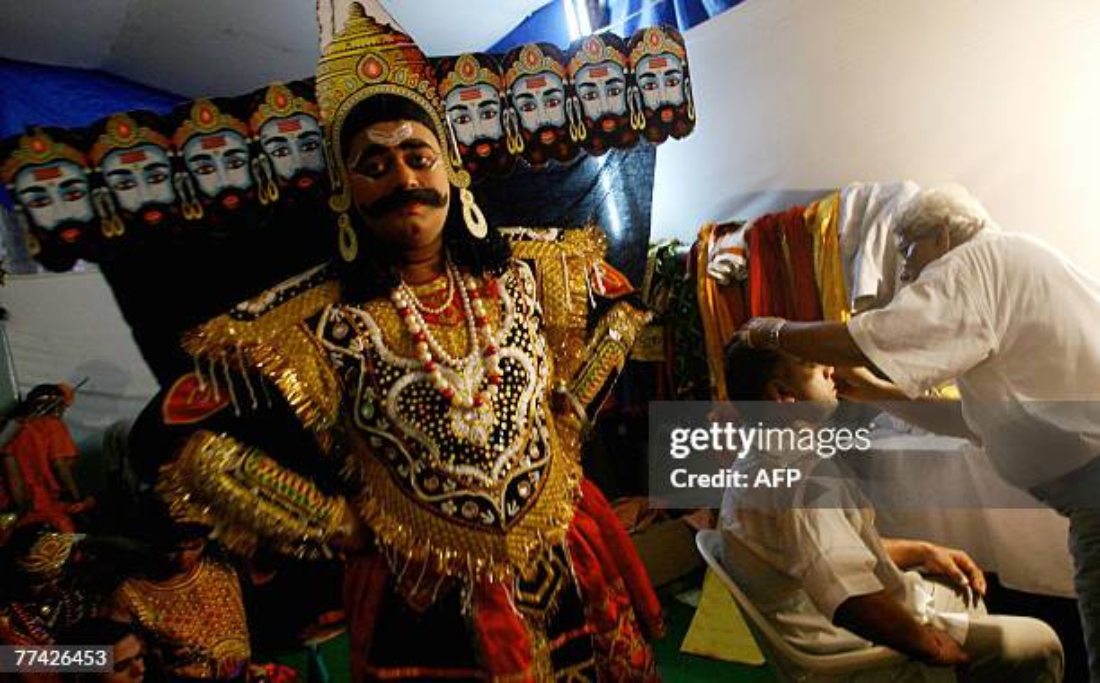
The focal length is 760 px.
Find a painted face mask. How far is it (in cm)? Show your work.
Position in the image: (216, 164)
Endpoints: (200, 99), (230, 223)
Size in the image = √((230 - 200)² + (223 - 99)²) = 128 px
Physical size ≈ 20.7 cm
Depth = focal length × physical size / size in the image = 760 × 20.7 / 128 = 122.9 cm
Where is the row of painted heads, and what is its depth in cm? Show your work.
Position in the image: (567, 99)
Endpoints: (448, 115), (689, 81)
Size in the image = √((689 - 448)² + (115 - 81)²) = 243 px
Physical size ≈ 45.3 cm
Depth = focal length × physical size / size in the image = 760 × 45.3 / 243 = 141.7 cm
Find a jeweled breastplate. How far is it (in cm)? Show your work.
Position in the image: (453, 446)
Endpoints: (381, 299), (507, 572)
Size in the image = √((507 - 381)² + (572 - 299)²) = 301 px
Physical size ≈ 43.7 cm
Depth = focal length × physical size / size in the image = 760 × 43.7 / 301 = 110.3 cm
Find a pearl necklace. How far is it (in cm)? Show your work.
Position in the image: (441, 354)
Endpoints: (407, 286), (482, 407)
Size in the image = √((482 - 407)² + (407 - 286)²) = 142 px
Physical size ≈ 21.0 cm
Depth = focal length × physical size / size in the image = 760 × 21.0 / 142 = 112.4 cm
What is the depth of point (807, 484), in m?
1.237
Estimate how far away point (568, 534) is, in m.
1.184
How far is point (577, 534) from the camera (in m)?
1.194
